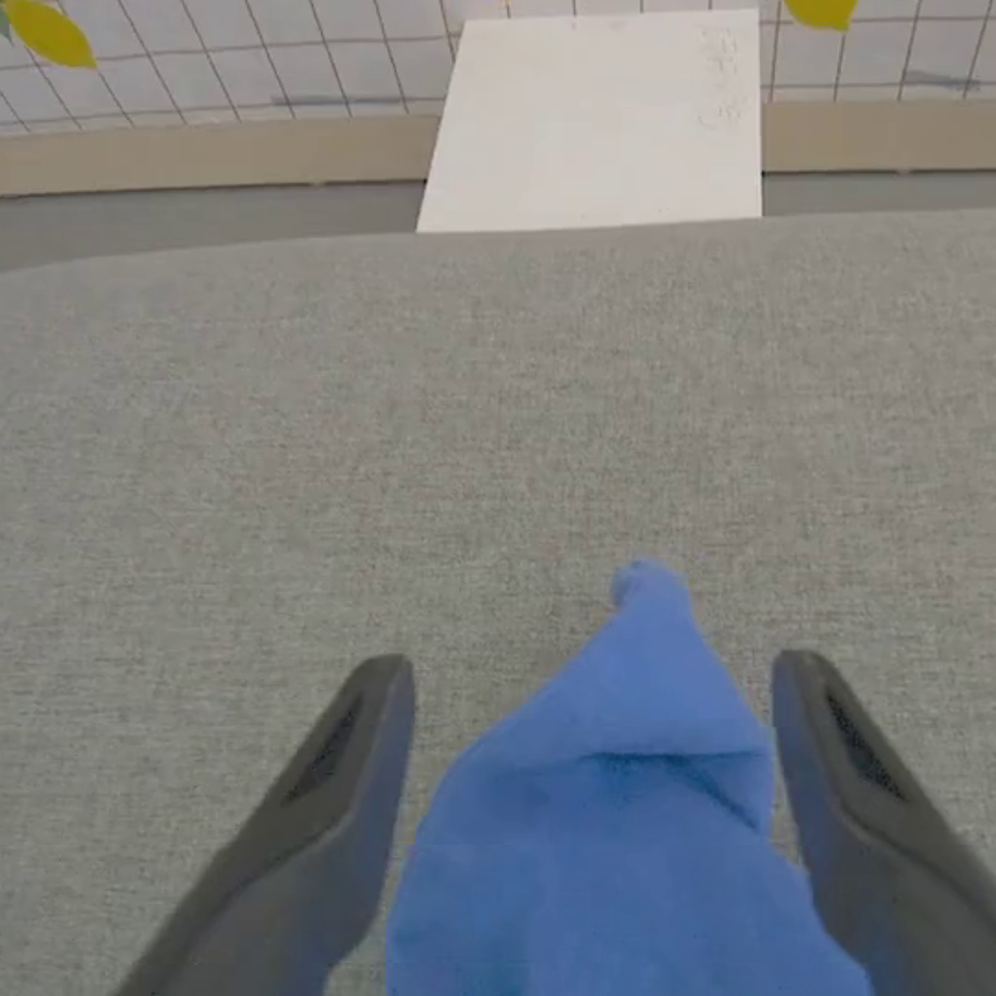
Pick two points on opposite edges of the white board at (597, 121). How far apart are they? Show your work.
Physical size ≈ 23.0 cm
Opposite edges: (439, 127), (760, 115)
Apparent size = √((760 - 439)² + (127 - 115)²) = 321 px
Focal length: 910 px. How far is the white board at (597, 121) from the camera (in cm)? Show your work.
Distance from the camera = focal length · physical size / apparent size = 910 · 23.0 / 321 = 65.2 cm
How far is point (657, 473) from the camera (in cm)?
23.4
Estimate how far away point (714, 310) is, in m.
0.26
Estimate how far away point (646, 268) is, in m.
0.28
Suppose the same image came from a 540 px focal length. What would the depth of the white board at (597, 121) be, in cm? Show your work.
Distance from the camera = focal length · physical size / apparent size = 540 · 23.0 / 321 = 38.7 cm
